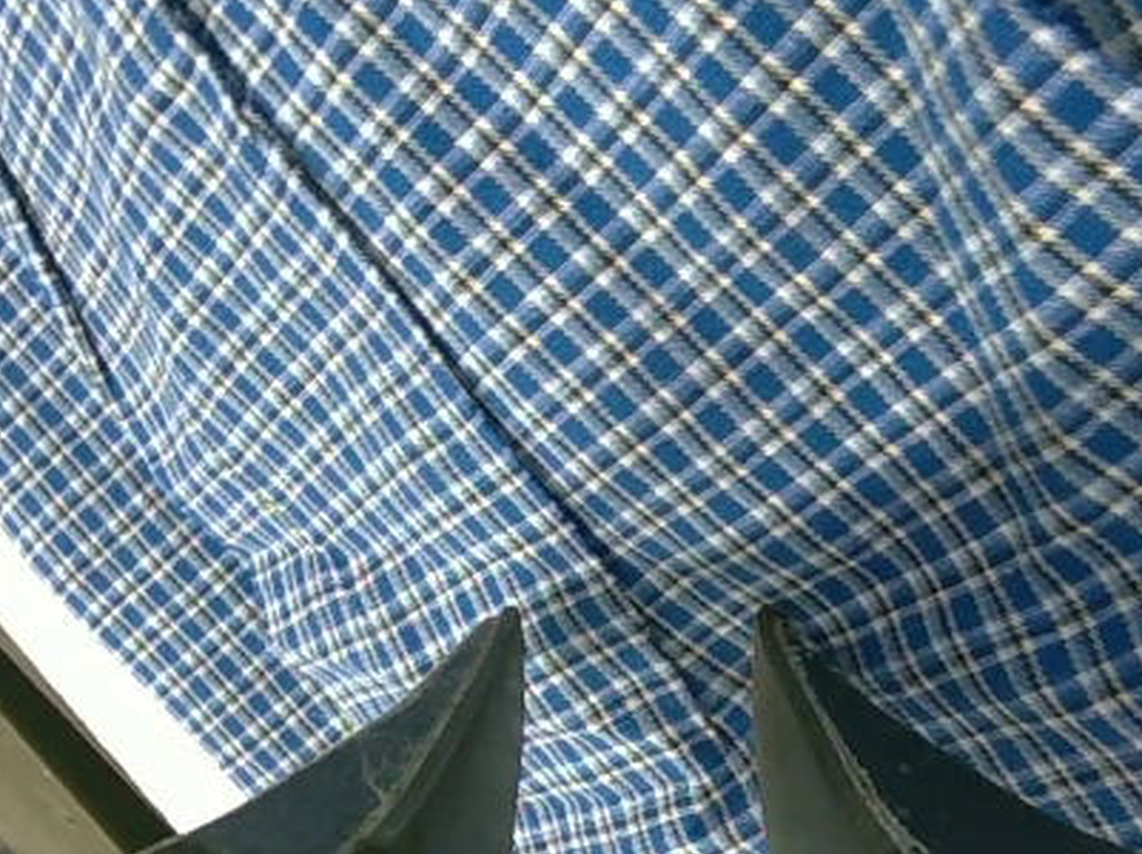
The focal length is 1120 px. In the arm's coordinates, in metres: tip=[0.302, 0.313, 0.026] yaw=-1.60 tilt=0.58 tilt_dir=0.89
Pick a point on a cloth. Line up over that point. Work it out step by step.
Cloth: at (986, 240)
Spot straight below the gripper: (656, 623)
Gap right in the picture ≈ 0.037 m
Gap up in the picture ≈ 0.059 m
Picture right, in the arm's axes = (cos(yaw), sin(yaw)) = (cos(-1.60), sin(-1.60)) = (-0.029, -1.000)
Picture up, in the arm's axes = (-sin(yaw), cos(yaw)) = (1.000, -0.029)
Move = gap right × picture right + gap up × picture up = 0.037 × (-0.029, -1.000) + 0.059 × (1.000, -0.029) = (0.058, -0.039) m
New position = tip + move = (0.302, 0.313) + (0.058, -0.039) = (0.360, 0.274) m
Distance to move = √(0.058² + (-0.039)²) = 0.070 m
Lined up before moving (within 0.02 m)? 0.070 ≥ 0.02, so no
